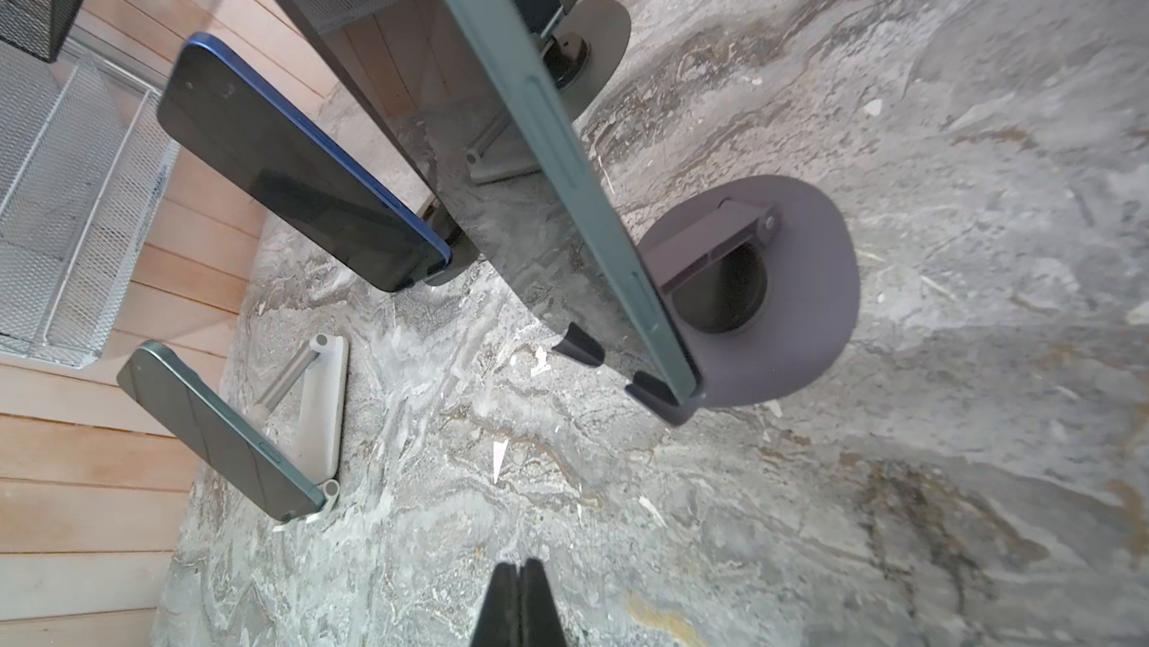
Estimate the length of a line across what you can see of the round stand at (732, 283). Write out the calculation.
Real size ≈ 8.2 cm
Opposite edges: (708, 190), (763, 401)
Size in pixels = √((763 - 708)² + (401 - 190)²) = 218 px
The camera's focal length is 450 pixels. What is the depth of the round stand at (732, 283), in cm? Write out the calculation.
Depth = focal length · real size / size in pixels = 450 · 8.2 / 218 = 16.9 cm
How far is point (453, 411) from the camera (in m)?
0.26
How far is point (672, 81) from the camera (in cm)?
21.6
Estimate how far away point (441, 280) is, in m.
0.31
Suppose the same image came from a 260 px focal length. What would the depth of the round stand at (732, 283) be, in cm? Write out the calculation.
Depth = focal length · real size / size in pixels = 260 · 8.2 / 218 = 9.8 cm
